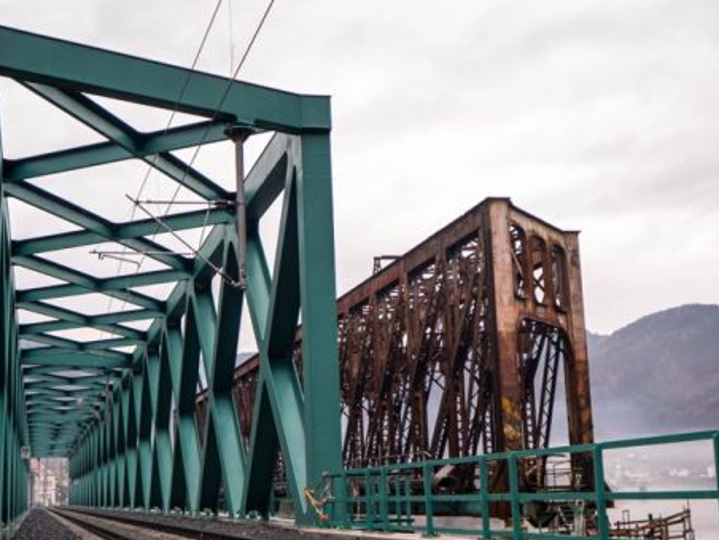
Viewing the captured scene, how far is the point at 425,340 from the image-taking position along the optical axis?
26.8 meters

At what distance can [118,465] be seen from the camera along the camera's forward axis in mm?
59469

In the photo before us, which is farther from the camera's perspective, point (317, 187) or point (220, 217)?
point (220, 217)

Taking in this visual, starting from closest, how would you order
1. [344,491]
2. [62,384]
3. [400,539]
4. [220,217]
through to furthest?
[400,539] < [344,491] < [220,217] < [62,384]

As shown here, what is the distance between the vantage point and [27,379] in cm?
5619

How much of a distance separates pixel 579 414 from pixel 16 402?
24.7 metres

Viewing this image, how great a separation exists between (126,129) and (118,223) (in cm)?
598

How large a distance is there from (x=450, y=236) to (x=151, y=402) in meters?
21.1

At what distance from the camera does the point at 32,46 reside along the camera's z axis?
1918 centimetres

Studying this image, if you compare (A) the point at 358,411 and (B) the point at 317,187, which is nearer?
(B) the point at 317,187

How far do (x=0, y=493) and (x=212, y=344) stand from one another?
29.2 feet

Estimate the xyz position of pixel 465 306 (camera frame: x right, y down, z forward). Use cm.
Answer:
(254, 88, 2397)

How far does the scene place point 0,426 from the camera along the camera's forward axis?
24.1 m

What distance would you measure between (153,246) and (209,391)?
5.29 meters

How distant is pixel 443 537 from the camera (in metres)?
14.6

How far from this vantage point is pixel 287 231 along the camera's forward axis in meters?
21.5

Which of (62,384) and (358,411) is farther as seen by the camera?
(62,384)

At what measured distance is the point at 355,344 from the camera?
33.4 metres

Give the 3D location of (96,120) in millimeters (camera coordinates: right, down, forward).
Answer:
(-5542, -3142, 21231)

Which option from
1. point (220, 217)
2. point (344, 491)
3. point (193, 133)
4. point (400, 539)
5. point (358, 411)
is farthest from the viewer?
point (358, 411)

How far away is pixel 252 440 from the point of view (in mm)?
22591

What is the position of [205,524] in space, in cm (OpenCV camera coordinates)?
(-361, 599, 2336)

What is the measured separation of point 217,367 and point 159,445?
14.8 meters
